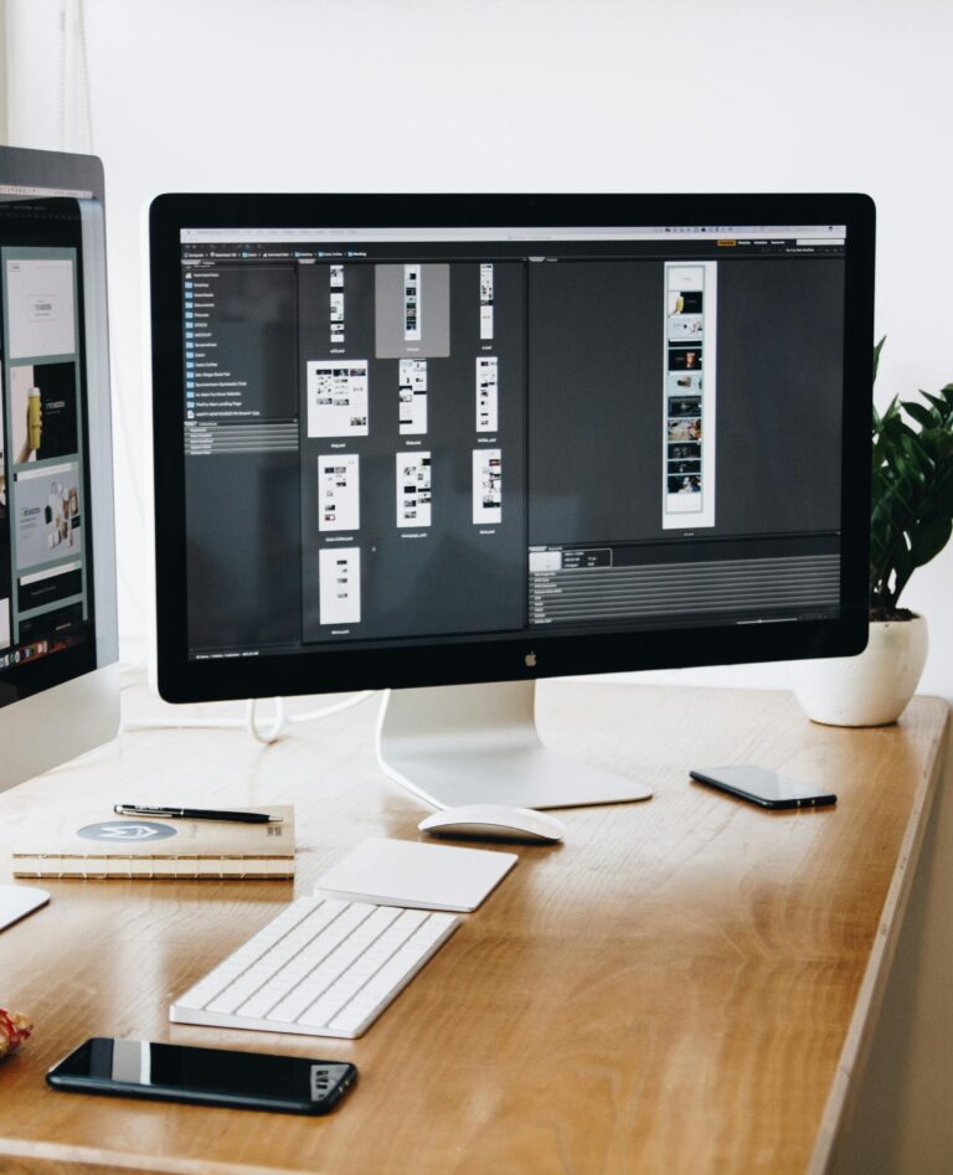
Between the monitor stand seen at (487,751) and the white keyboard seen at (318,969), the more distant from the lens is the monitor stand.
The width across the desktop computer monitor seen at (503,453) works out to 2 feet.
